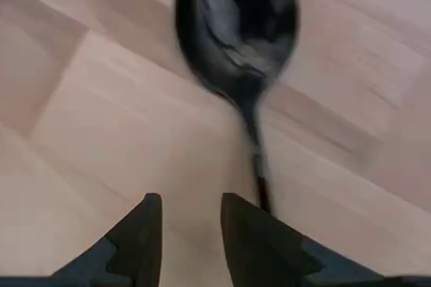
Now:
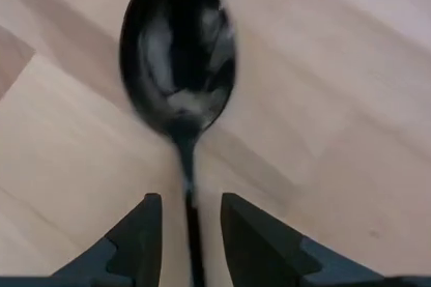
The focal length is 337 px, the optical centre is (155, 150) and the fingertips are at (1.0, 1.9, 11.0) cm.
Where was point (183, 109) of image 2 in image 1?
[244, 67]
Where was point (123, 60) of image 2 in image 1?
[178, 23]
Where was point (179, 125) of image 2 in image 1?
[241, 86]
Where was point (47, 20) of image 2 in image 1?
out of view
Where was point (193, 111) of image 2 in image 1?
[255, 68]
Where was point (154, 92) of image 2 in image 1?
[213, 53]
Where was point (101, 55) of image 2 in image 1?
[153, 25]
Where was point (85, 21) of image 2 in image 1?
out of view
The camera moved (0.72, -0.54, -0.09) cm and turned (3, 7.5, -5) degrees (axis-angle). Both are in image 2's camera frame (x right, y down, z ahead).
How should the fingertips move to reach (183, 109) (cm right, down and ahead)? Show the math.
Same point in image 1: (244, 67)
Lens distortion: small
Corrected for the turn = (244, 67) rotated by (-3, -7.5, 5) degrees = (203, 93)
Parallax in x = 203 − 183 = 20 px
Pixels from centre = 203 − 155 = 48 px
Depth = (focal length × move right − pixels from centre × move ahead) / parallax = (337 × 0.72 − 48 × (-0.09)) / 20 = (242.64 − (-4.32)) / 20 = 246.96 / 20 = 12.3 cm
Right of the camera = (x − centre x) × depth / focal length = (183 − 155) × 12.3 / 337 = 1.0 cm
Down from the camera = (y − centre y) × depth / focal length = (109 − 150) × 12.3 / 337 = -1.5 cm
From the fingertips = (right, down, depth) − fingertips = (1.0, -1.5, 12.3) − (1.0, 1.9, 11.0) = (0.0, -3.4, 1.3) cm
Would the fingertips close on that exact spot? no
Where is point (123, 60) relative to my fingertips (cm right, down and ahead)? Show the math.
Same point in image 1: (178, 23)
Lens distortion: small
Corrected for the turn = (178, 23) rotated by (-3, -7.5, 5) degrees = (144, 44)
Parallax in x = 144 − 123 = 21 px
Pixels from centre = 144 − 155 = -11 px
Depth = (focal length × move right − pixels from centre × move ahead) / parallax = (337 × 0.72 − (-11) × (-0.09)) / 21 = (242.64 − 0.99) / 21 = 241.65 / 21 = 11.5 cm
Right of the camera = (x − centre x) × depth / focal length = (123 − 155) × 11.5 / 337 = -1.1 cm
Down from the camera = (y − centre y) × depth / focal length = (60 − 150) × 11.5 / 337 = -3.1 cm
From the fingertips = (right, down, depth) − fingertips = (-1.1, -3.1, 11.5) − (1.0, 1.9, 11.0) = (-2.1, -5.0, 0.5) cm
Would the fingertips close on that exact spot? no
